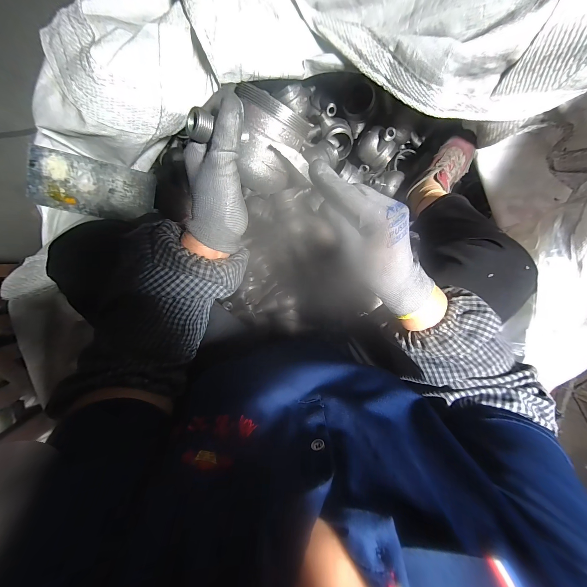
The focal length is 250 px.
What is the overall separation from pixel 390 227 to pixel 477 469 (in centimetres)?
20.1

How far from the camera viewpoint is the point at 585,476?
1.109 m

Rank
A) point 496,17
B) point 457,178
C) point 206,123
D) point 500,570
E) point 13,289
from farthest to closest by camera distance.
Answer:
point 457,178
point 13,289
point 496,17
point 206,123
point 500,570

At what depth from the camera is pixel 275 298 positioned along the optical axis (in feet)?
2.129

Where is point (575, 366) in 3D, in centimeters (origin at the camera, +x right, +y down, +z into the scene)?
(46.8, 12.1, 41.2)

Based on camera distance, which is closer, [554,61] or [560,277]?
[554,61]

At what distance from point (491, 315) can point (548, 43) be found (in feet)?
1.194

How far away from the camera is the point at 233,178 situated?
0.738ft

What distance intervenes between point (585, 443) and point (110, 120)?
75.17 inches

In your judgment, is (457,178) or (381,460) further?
(457,178)

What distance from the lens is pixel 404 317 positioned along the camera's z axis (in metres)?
0.263

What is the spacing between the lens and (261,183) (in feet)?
0.835

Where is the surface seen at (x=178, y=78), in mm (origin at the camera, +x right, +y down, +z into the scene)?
(-199, -371, 428)

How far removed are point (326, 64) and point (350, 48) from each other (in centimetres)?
5.6

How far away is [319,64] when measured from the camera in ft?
1.598

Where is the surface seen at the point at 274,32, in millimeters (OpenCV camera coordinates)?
(-35, -476, 453)

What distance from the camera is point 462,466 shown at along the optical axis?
0.192 metres

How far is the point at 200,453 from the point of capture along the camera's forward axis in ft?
0.574

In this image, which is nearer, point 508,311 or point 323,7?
point 508,311

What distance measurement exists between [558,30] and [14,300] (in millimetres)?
898

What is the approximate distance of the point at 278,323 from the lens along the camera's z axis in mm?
618

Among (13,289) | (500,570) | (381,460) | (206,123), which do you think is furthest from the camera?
(13,289)

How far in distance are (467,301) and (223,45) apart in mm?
567
